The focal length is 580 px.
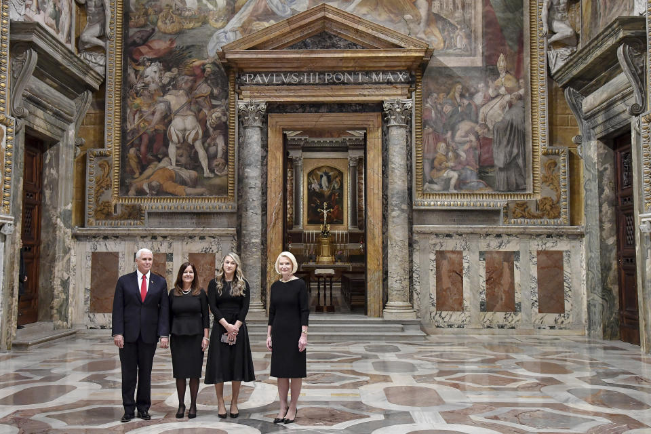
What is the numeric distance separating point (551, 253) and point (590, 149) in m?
2.16

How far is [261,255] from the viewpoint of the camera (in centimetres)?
1148

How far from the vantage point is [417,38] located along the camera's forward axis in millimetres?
12023

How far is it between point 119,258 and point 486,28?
9.01m

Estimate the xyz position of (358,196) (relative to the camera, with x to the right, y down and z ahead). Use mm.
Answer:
(1187, -722, 20953)

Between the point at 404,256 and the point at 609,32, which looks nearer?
the point at 609,32

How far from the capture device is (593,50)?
9.88 m

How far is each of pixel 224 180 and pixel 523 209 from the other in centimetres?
622

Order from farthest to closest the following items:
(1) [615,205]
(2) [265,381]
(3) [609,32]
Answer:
(1) [615,205], (3) [609,32], (2) [265,381]

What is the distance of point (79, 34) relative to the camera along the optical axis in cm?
1217

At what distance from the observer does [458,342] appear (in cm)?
1038

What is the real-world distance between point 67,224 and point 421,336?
7130mm

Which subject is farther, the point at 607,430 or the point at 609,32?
the point at 609,32

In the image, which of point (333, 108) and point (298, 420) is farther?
point (333, 108)

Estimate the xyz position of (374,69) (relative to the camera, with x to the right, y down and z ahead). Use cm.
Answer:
(98, -294, 1159)

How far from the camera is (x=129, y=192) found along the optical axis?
12180mm

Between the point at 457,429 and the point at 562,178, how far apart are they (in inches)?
326

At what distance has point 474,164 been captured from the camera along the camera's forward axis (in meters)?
12.1

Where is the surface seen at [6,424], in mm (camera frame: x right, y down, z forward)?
(-2797, 1822, 5090)

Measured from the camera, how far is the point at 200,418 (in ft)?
17.4

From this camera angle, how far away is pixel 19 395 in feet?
20.4

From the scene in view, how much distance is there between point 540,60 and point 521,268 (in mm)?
4379

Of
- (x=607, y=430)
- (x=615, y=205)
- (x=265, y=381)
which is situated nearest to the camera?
(x=607, y=430)
